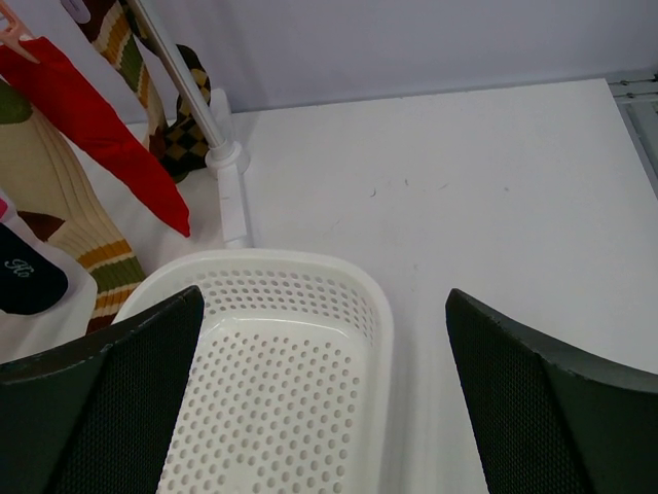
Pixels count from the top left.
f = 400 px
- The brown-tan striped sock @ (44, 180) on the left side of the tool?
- yes
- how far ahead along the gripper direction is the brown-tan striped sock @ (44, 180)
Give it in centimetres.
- 20.1 cm
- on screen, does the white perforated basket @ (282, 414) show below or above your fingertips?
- below
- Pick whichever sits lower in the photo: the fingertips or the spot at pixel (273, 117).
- the fingertips
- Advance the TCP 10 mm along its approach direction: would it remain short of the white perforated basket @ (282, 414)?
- yes
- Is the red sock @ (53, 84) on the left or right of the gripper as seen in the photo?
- left
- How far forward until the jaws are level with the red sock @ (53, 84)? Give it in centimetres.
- 23.3 cm
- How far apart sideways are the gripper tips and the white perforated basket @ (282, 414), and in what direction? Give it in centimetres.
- left 3.9 cm
